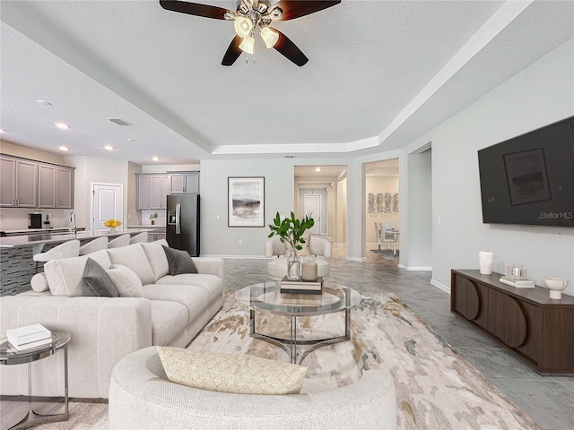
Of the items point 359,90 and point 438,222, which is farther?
point 438,222

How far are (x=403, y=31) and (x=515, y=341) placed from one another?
276 cm

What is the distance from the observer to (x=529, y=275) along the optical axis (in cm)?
282

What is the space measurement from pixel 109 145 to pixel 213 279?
15.7ft

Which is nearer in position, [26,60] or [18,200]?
[26,60]

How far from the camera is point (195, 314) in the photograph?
8.80 ft

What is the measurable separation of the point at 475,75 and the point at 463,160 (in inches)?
50.3

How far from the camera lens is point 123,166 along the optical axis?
8.19 m

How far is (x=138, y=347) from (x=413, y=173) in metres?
5.98

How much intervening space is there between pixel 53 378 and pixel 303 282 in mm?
1848

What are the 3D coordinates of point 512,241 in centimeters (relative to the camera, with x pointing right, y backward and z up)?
(231, -308, -27)

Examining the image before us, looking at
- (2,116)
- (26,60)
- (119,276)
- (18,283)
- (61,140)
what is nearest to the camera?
(119,276)

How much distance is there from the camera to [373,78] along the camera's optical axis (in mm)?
3541

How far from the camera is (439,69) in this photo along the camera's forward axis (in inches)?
130

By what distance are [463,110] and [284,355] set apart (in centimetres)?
379

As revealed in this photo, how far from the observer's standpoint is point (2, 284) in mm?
3516

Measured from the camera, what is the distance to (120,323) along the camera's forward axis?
1.79 m

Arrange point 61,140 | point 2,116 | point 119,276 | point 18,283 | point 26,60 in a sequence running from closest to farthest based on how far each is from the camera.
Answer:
point 119,276, point 26,60, point 18,283, point 2,116, point 61,140

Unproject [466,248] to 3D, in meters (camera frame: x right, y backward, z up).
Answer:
(2.39, -4.00, -0.45)

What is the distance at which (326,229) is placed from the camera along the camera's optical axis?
14.1 meters

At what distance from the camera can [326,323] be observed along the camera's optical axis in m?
3.21

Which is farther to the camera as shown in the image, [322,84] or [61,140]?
[61,140]

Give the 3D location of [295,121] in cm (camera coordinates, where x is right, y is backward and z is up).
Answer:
(15, -523, 163)
